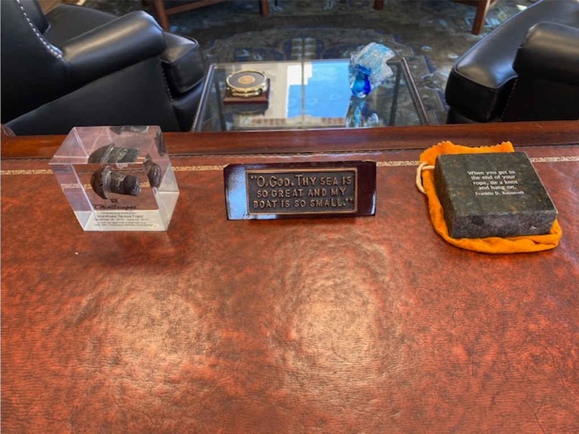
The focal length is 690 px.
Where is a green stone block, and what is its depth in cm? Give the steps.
Position in the image: (492, 195)
Opposite edges: (434, 179), (556, 212)
Size in the image = √((556 − 434)² + (212 − 179)²) = 126 px
Actual size ≈ 13.8 cm
Distance = focal length × actual size ÷ size in the image = 690 × 13.8 ÷ 126 = 75.6 cm
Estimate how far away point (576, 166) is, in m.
0.850
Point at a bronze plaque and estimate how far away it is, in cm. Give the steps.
Position in the image: (300, 190)
Opposite edges: (226, 192), (375, 188)
Size in the image = √((375 − 226)² + (192 − 188)²) = 149 px
Actual size ≈ 17.0 cm
Distance = focal length × actual size ÷ size in the image = 690 × 17.0 ÷ 149 = 78.7 cm
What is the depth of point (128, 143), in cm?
77.5
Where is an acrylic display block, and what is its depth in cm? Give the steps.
Position in the image: (117, 177)
Opposite edges: (58, 148), (174, 207)
Size in the image = √((174 − 58)² + (207 − 148)²) = 130 px
Actual size ≈ 14.5 cm
Distance = focal length × actual size ÷ size in the image = 690 × 14.5 ÷ 130 = 77.0 cm
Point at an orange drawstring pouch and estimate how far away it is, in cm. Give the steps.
Position in the image: (475, 242)
Opposite edges: (419, 160), (541, 250)
Size in the image = √((541 − 419)² + (250 − 160)²) = 152 px
Actual size ≈ 16.8 cm
Distance = focal length × actual size ÷ size in the image = 690 × 16.8 ÷ 152 = 76.3 cm
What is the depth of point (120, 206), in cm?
77.9
